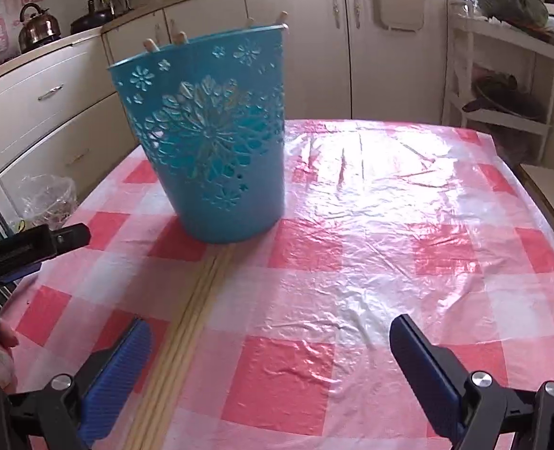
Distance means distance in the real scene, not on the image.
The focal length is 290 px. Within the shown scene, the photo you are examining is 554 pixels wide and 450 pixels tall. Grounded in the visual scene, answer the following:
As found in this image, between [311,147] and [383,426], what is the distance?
1.005 feet

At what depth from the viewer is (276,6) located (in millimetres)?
861

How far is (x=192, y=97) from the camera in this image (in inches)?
6.03

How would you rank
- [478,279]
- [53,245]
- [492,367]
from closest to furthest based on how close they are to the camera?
[492,367]
[53,245]
[478,279]

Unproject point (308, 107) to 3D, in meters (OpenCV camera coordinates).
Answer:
(0.128, -0.476, 1.116)

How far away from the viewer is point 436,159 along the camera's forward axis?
302 mm

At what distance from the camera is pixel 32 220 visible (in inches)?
27.44

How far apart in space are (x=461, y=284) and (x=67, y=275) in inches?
13.25

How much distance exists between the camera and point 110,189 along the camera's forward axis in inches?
13.01

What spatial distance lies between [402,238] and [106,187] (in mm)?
345

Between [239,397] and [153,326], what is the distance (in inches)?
3.20

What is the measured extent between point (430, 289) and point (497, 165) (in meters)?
0.240

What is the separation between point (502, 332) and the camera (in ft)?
0.451

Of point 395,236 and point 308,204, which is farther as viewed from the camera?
point 308,204

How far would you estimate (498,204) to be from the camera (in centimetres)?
23.2

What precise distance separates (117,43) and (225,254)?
1.407m

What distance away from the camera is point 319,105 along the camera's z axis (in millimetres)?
1099

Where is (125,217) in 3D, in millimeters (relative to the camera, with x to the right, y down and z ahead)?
(-163, -10, 287)

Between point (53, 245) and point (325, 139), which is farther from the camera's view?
point (325, 139)

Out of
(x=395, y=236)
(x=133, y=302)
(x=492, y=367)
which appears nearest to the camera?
(x=492, y=367)

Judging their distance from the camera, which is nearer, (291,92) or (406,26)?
(406,26)

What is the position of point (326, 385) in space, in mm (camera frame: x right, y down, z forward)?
(27, 87, 140)

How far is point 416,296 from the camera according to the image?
17.6 centimetres
